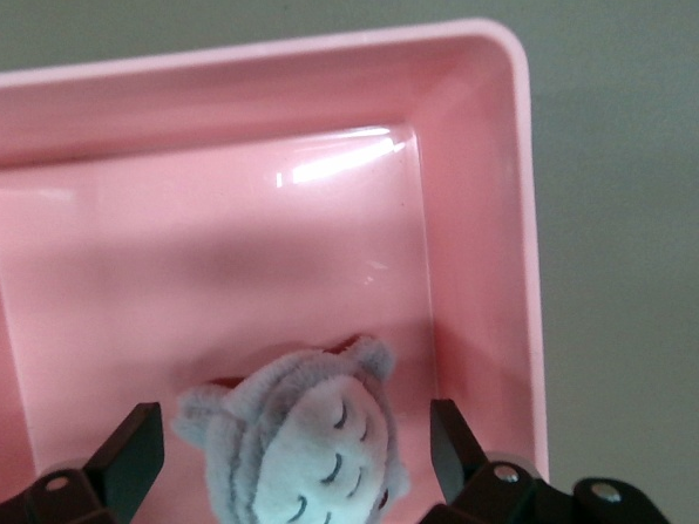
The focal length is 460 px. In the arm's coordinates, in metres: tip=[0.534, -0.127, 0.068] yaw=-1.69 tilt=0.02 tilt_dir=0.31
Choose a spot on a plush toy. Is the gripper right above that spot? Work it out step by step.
Plush toy: pixel (298, 442)
Where the gripper would land: (299, 387)
Gap right in the image ≈ 0.001 m
Gap up in the image ≈ -0.014 m
Image right, in the arm's axes = (cos(yaw), sin(yaw)) = (cos(-1.69), sin(-1.69)) = (-0.119, -0.993)
Image up, in the arm's axes = (-sin(yaw), cos(yaw)) = (0.993, -0.119)
Move = gap right × image right + gap up × image up = 0.001 × (-0.119, -0.993) + (-0.014) × (0.993, -0.119) = (-0.014, 0.001) m
New position = tip + move = (0.534, -0.127) + (-0.014, 0.001) = (0.520, -0.126) m
Length of the move = √((-0.014)² + 0.001²) = 0.014 m
Lined up (within 0.02 m)? 0.014 < 0.02, so yes
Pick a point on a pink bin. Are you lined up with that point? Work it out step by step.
Pink bin: pixel (171, 222)
Where the gripper would land: (299, 387)
Gap right in the image ≈ -0.064 m
Gap up in the image ≈ 0.066 m
Image right, in the arm's axes = (cos(yaw), sin(yaw)) = (cos(-1.69), sin(-1.69)) = (-0.119, -0.993)
Image up, in the arm's axes = (-sin(yaw), cos(yaw)) = (0.993, -0.119)
Move = gap right × image right + gap up × image up = -0.064 × (-0.119, -0.993) + 0.066 × (0.993, -0.119) = (0.073, 0.056) m
New position = tip + move = (0.534, -0.127) + (0.073, 0.056) = (0.607, -0.071) m
Length of the move = √(0.073² + 0.056²) = 0.092 m
Lined up (within 0.02 m)? 0.092 ≥ 0.02, so no
